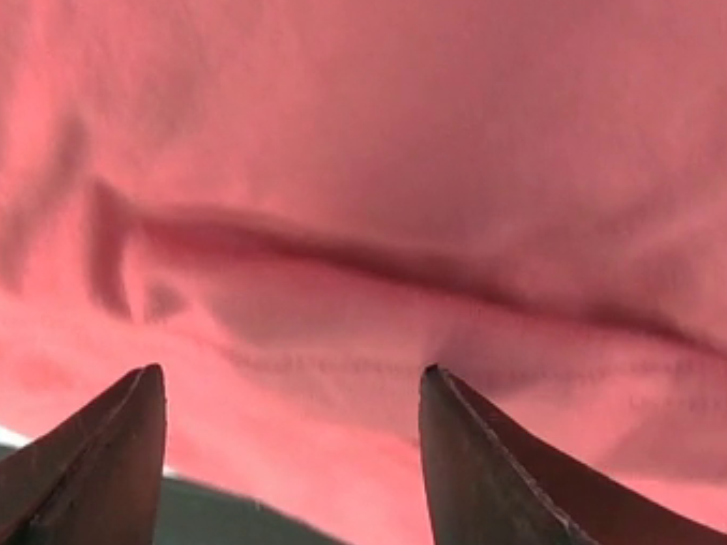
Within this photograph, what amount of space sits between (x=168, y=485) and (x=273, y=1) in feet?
0.574

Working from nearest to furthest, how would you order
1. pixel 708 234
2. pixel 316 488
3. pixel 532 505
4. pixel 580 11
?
pixel 532 505
pixel 580 11
pixel 708 234
pixel 316 488

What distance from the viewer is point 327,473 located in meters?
0.215

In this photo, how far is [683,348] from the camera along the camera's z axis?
158 millimetres

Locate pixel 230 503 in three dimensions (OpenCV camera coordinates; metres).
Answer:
(-0.041, 0.070, 0.254)

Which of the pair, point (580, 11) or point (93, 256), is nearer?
point (580, 11)

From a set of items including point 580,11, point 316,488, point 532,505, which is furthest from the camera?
point 316,488

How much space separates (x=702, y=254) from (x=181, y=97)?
0.291 feet

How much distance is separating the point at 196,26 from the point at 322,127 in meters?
0.026

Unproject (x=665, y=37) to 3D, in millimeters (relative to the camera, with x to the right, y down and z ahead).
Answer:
(41, -32, 119)

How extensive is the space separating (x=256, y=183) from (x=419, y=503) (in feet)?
0.354

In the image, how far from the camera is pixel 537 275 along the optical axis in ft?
0.499

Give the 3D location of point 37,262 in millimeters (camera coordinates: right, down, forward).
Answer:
(-59, -2, 149)

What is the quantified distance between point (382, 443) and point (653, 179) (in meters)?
0.100

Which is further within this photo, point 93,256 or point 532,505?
point 93,256

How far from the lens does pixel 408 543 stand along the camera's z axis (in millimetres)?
227

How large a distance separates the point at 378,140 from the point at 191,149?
1.25 inches

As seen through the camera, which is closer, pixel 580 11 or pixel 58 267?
pixel 580 11

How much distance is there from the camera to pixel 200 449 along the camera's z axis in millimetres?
218

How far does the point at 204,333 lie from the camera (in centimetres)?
16.2

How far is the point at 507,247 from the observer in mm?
149

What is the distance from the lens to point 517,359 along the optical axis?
0.161 metres

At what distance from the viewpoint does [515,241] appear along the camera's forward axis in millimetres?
147
